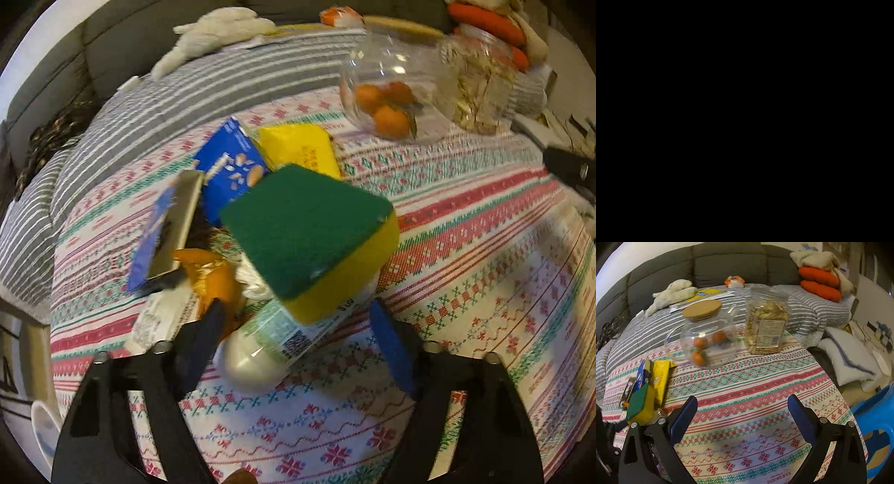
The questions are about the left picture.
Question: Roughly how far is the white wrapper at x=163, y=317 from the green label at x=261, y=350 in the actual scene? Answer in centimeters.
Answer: ~7.6 cm.

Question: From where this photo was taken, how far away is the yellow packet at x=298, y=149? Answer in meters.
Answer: ~0.184 m.

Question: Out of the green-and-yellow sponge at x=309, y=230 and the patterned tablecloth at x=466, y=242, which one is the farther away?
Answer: The patterned tablecloth.

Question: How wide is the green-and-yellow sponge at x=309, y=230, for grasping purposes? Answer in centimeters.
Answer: ~5.7 cm.

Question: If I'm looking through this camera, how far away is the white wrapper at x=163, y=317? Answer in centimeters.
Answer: ~12.6 cm.

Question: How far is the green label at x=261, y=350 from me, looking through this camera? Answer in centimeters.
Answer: ~9.7 cm.

